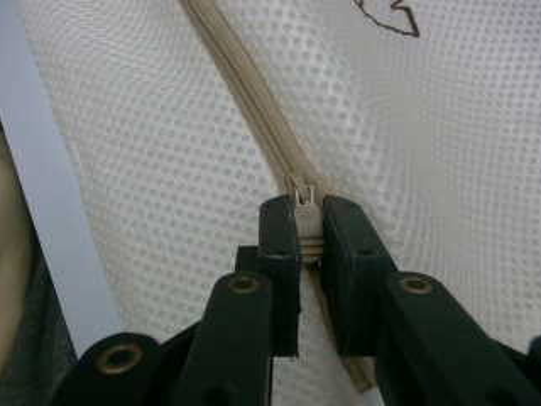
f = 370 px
camera-nearest of the surface at (x=462, y=295) and the surface at (x=17, y=315): the surface at (x=462, y=295)
distance from camera to the surface at (x=183, y=278): 10.1 centimetres
depth at the surface at (x=169, y=154): 10.7 centimetres
the surface at (x=147, y=303) or the surface at (x=516, y=41) farther away: the surface at (x=516, y=41)
camera depth of the surface at (x=239, y=60): 10.5 centimetres
3D distance between the surface at (x=169, y=154) and the surface at (x=183, y=278): 3.6 centimetres
